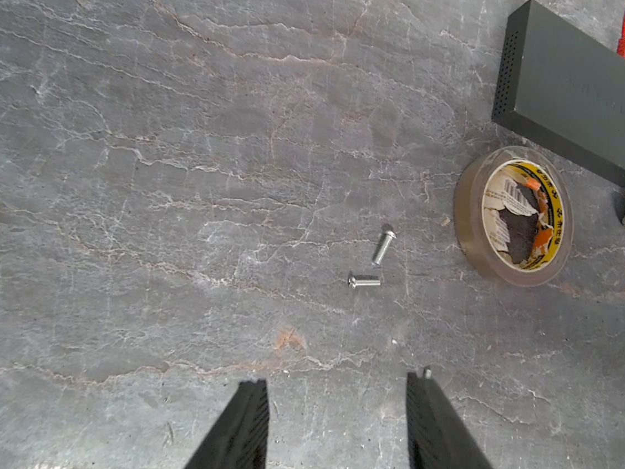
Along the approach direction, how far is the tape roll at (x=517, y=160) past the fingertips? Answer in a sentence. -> The remaining forward travel before the fingers are even with the tape roll at (x=517, y=160) is 0.204 m.
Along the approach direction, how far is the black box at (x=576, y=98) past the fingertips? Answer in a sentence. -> The remaining forward travel before the fingers are even with the black box at (x=576, y=98) is 0.248 m.
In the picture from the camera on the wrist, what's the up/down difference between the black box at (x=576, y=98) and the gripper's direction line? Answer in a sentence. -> To bring the jaws onto the black box at (x=576, y=98) vertically in the wrist view, the gripper should travel 0.015 m up.
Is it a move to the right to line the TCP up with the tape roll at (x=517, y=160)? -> Yes
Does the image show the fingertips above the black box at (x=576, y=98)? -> No.
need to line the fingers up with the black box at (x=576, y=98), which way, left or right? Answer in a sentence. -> Relative to my fingers, the black box at (x=576, y=98) is on my right.
